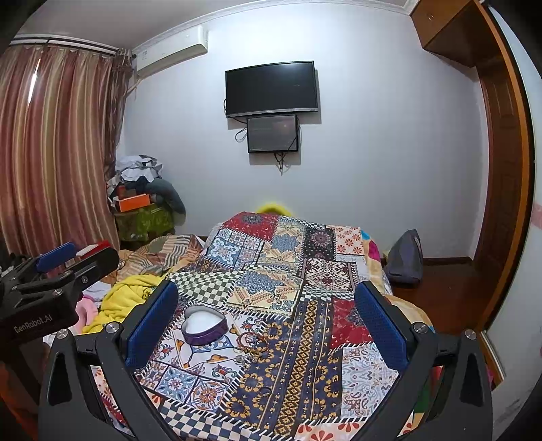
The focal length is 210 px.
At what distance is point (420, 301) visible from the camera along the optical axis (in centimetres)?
112.4

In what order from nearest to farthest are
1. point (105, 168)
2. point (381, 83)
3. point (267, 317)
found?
1. point (267, 317)
2. point (381, 83)
3. point (105, 168)

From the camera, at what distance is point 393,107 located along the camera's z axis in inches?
48.49

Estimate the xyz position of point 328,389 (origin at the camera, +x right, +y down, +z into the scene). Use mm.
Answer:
(104, 264, 245)

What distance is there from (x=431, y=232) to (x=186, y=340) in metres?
2.00

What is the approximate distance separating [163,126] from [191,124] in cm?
34.1

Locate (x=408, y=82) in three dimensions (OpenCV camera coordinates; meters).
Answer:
(1.193, -1.165, 1.113)

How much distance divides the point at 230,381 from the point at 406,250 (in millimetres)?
1567

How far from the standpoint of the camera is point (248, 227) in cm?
97.9

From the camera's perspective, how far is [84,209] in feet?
4.51

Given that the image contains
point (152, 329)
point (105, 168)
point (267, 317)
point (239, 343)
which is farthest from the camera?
point (105, 168)

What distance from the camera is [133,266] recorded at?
94.3 centimetres

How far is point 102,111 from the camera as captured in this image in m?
1.44

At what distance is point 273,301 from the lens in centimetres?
48.7

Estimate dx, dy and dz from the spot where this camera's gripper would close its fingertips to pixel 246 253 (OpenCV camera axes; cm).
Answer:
(-7.4, 8.6, 74.2)

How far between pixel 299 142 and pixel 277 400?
1.59m

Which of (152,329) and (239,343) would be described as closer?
(152,329)

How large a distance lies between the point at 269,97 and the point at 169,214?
4.537 feet

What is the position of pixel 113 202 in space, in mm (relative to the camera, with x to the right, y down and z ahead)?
(-1365, -202, 1535)

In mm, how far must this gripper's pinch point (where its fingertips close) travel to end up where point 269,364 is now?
303

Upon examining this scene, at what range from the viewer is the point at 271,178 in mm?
1668

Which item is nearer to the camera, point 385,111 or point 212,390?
point 212,390

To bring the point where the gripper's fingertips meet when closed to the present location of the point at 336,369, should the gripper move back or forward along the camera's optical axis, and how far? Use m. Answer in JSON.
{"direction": "forward", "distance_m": 0.142}

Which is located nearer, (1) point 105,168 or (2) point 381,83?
(2) point 381,83

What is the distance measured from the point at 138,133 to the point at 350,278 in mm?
2334

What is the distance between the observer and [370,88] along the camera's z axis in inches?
48.47

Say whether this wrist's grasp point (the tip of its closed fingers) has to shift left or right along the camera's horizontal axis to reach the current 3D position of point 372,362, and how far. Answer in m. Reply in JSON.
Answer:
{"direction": "right", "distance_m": 0.178}
